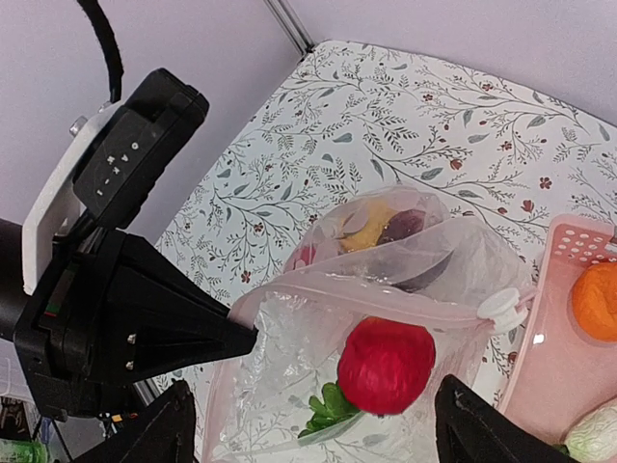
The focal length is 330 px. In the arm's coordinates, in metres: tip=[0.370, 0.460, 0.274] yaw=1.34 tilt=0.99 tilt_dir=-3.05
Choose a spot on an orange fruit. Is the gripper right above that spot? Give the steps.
Orange fruit: pixel (594, 291)
Going straight down, the gripper lands at: (424, 381)
Offset right in the image ≈ 0.178 m
Offset up in the image ≈ 0.048 m
Image right, in the arm's axes = (cos(yaw), sin(yaw)) = (cos(1.34), sin(1.34)) = (0.229, 0.973)
Image up, in the arm's axes = (-sin(yaw), cos(yaw)) = (-0.973, 0.229)
Move = offset right * image right + offset up * image up = 0.178 * (0.229, 0.973) + 0.048 * (-0.973, 0.229) = (-0.006, 0.184) m
Goal = tip + move = (0.370, 0.460) + (-0.006, 0.184) = (0.364, 0.644) m
Distance to move = sqrt((-0.006)^2 + 0.184^2) = 0.184 m
Lined up (within 0.02 m)? 0.184 >= 0.02, so no
